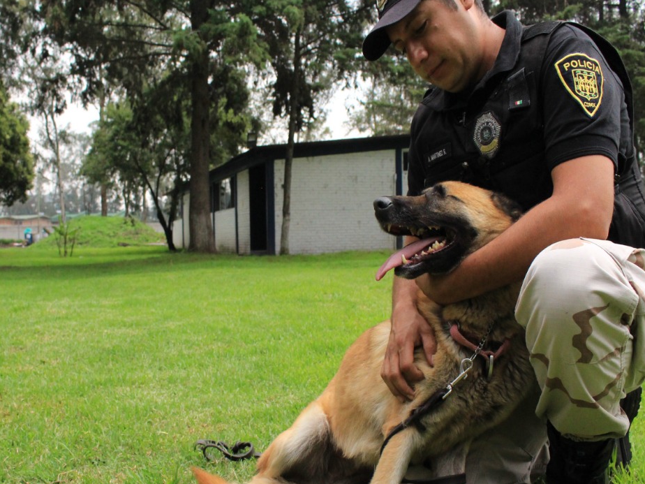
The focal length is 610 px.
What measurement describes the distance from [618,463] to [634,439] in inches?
23.1

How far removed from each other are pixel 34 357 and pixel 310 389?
2743 millimetres

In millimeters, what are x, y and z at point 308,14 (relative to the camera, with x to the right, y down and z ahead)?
(-447, -6716, 18347)

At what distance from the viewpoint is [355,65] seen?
1912 cm

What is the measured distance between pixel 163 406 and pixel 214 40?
573 inches

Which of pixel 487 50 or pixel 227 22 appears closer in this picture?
pixel 487 50

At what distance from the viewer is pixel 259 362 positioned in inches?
190

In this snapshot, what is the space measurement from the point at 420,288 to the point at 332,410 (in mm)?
644

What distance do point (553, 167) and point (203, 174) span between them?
747 inches

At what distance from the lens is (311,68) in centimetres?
2041

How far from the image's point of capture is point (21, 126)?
2953 centimetres

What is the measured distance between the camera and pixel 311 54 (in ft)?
66.8

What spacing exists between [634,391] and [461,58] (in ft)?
4.50

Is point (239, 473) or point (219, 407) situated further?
point (219, 407)

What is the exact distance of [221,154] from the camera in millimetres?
31421

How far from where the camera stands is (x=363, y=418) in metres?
2.26

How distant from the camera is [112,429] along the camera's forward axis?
3266 millimetres

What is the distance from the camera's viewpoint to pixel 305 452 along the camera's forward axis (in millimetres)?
2394

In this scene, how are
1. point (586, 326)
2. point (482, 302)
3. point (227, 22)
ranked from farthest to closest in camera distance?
point (227, 22) → point (482, 302) → point (586, 326)

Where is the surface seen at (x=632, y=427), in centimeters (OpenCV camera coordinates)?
(157, 95, 312)

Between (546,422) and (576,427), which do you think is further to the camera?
(546,422)

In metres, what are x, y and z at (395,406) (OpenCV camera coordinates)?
(0.25, 0.56, 2.05)

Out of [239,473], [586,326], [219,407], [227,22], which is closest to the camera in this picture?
[586,326]
